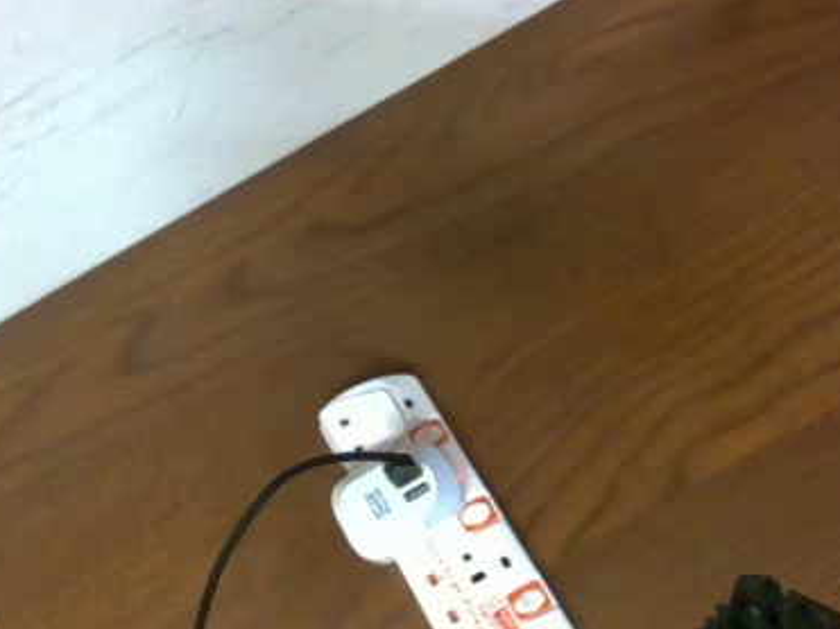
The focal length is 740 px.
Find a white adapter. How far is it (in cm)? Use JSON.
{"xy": [417, 514], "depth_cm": 39.1}
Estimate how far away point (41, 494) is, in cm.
51.6
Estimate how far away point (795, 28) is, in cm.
49.5
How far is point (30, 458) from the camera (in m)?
0.529
